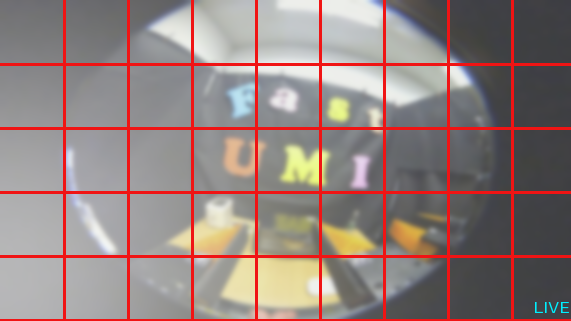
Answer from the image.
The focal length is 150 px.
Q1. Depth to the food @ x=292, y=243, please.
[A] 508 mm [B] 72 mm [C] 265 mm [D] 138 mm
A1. A

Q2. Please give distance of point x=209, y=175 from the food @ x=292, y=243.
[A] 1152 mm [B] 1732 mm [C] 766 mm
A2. C

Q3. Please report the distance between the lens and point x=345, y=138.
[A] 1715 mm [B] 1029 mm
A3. B

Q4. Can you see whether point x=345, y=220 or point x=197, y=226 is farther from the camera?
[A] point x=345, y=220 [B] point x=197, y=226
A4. A

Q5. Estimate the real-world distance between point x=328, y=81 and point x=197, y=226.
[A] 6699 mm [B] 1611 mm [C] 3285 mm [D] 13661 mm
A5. B

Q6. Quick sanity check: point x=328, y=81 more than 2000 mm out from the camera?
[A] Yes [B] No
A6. B

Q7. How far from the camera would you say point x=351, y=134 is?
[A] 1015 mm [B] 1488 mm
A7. A

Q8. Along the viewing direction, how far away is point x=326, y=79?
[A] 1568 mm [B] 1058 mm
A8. B

